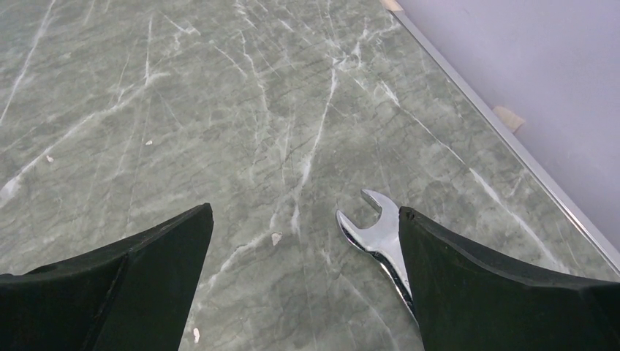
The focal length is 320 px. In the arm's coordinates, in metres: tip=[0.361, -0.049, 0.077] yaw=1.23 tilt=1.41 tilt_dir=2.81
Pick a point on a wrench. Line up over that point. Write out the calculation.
Wrench: at (375, 240)
Spot straight below the gripper: (310, 257)
Gap right in the image ≈ 0.043 m
Gap up in the image ≈ 0.010 m
Image right, in the arm's axes = (cos(yaw), sin(yaw)) = (cos(1.23), sin(1.23)) = (0.334, 0.942)
Image up, in the arm's axes = (-sin(yaw), cos(yaw)) = (-0.942, 0.334)
Move = gap right · image right + gap up · image up = 0.043 · (0.334, 0.942) + 0.010 · (-0.942, 0.334) = (0.005, 0.044) m
Target = tip + move = (0.361, -0.049) + (0.005, 0.044) = (0.366, -0.005) m
Length of the move = √(0.005² + 0.044²) = 0.044 m
Lined up already (within 0.02 m)? 0.044 ≥ 0.02, so no
